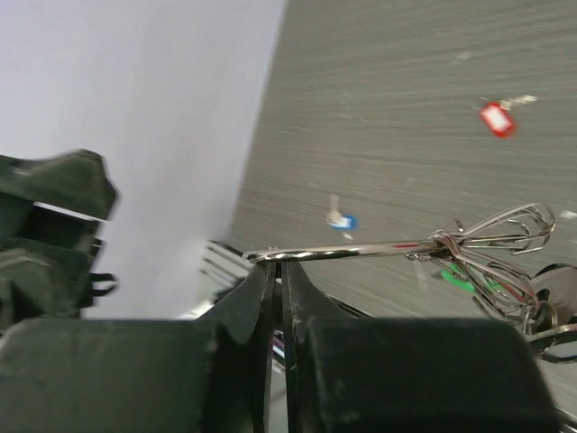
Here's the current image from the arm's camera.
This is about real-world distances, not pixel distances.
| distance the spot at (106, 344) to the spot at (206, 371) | 1.2 centimeters |
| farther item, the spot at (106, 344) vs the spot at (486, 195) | the spot at (486, 195) |
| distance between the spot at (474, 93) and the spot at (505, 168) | 10.9 centimeters |
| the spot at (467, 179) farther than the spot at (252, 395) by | 37.0 centimeters |
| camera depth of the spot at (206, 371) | 4.0 centimeters |
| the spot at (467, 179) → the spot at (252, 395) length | 44.8 centimeters |
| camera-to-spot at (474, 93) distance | 44.9 centimeters |
